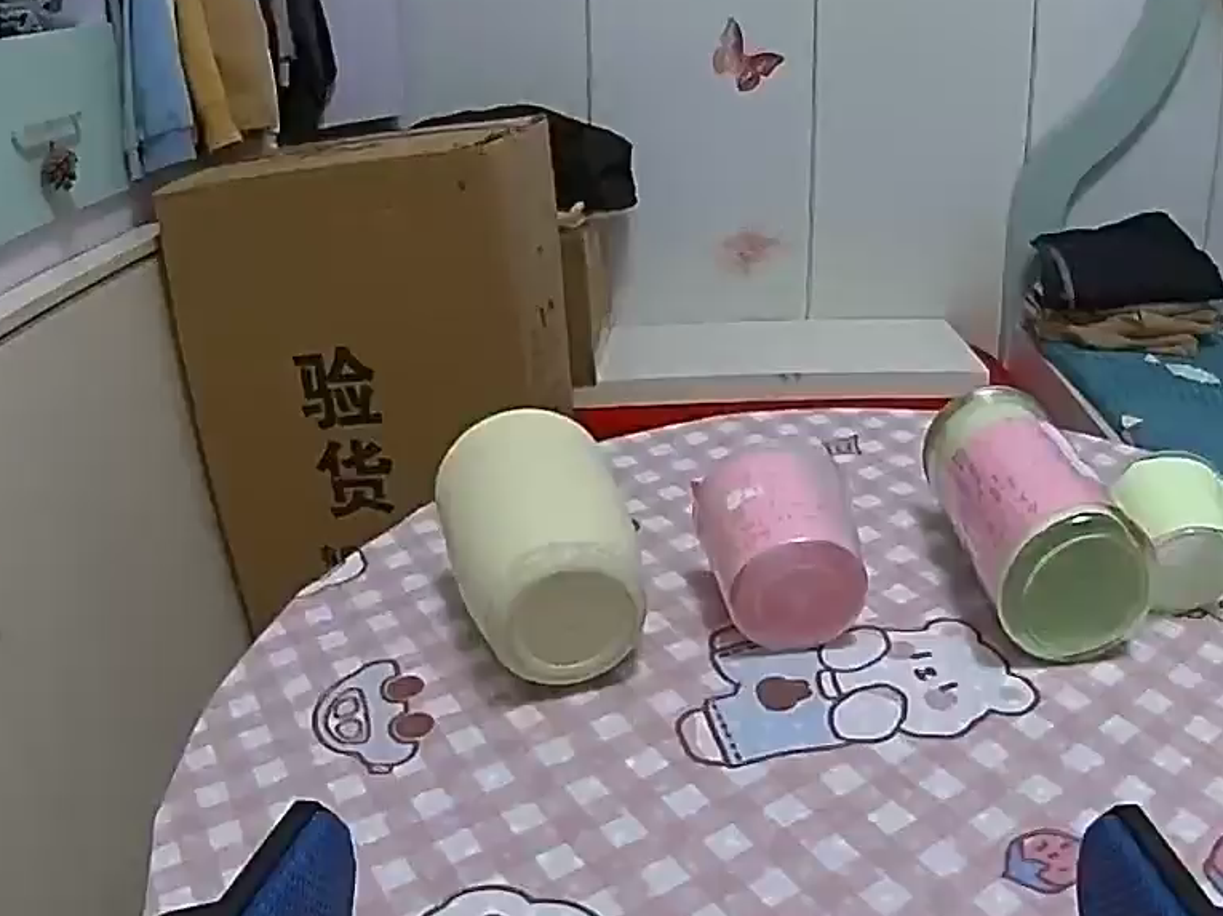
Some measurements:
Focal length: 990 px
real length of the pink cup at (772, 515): 83 mm
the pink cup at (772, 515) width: 58 mm
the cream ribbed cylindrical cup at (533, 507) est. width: 69 mm
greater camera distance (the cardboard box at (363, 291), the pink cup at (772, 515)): The cardboard box
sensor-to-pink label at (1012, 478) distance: 385 mm
